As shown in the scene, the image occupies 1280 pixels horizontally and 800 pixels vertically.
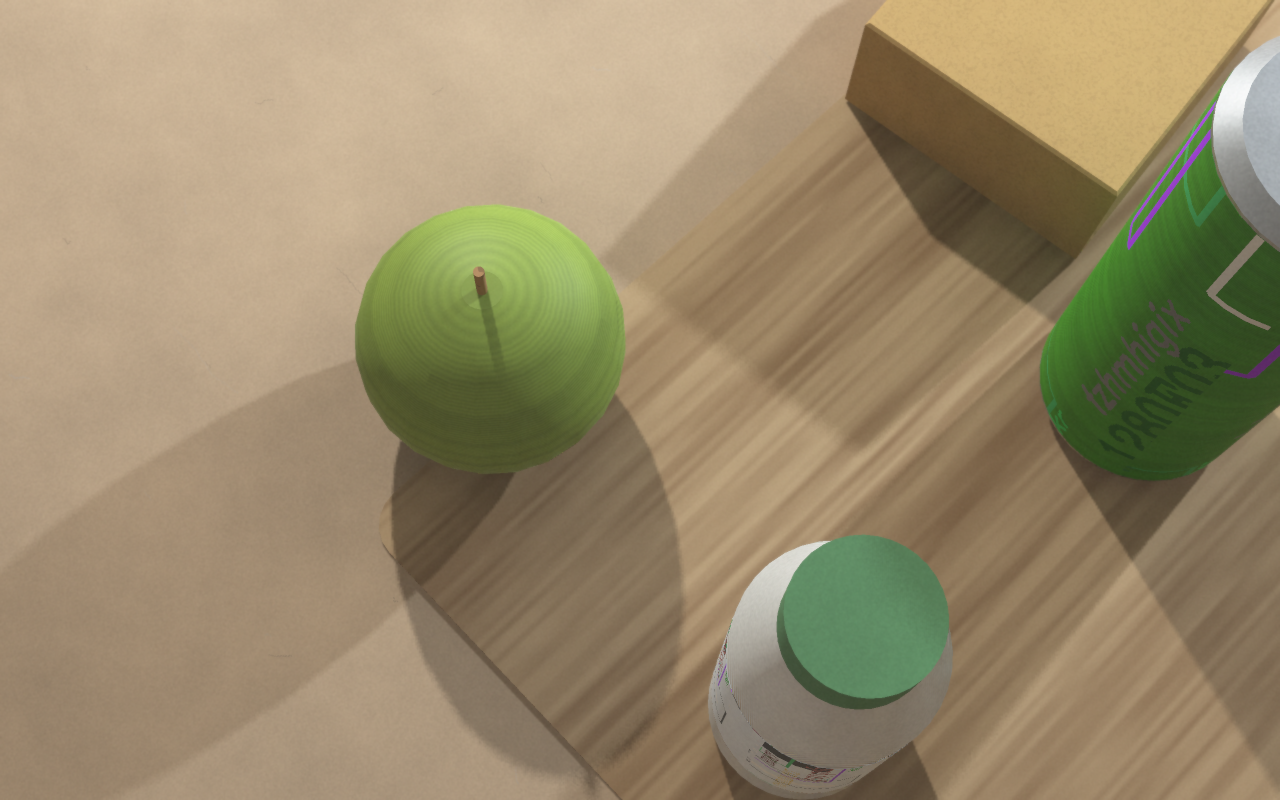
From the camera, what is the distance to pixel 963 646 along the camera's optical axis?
15.48 inches

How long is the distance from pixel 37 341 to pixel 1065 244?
0.895 ft

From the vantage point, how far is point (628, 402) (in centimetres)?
41.3

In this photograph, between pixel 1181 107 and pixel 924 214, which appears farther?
pixel 924 214

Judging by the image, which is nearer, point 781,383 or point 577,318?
point 577,318

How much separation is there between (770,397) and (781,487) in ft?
0.080

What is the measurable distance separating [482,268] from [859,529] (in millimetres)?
122

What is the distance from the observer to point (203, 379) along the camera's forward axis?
16.28 inches

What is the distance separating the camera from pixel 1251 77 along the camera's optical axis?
295 millimetres

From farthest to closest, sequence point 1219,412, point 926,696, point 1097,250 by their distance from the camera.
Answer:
point 1097,250
point 1219,412
point 926,696

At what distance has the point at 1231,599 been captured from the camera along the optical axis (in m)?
0.399

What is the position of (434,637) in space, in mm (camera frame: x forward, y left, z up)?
(392, 51, -58)

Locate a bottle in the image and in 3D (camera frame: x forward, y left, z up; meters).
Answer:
(830, 665), at (0.284, -0.034, -0.047)

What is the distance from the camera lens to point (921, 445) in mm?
411

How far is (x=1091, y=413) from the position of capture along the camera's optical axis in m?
0.386

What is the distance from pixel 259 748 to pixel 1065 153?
0.804 ft

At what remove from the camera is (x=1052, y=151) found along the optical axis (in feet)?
1.303

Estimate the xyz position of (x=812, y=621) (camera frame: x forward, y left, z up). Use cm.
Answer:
(28.7, -3.1, -4.0)
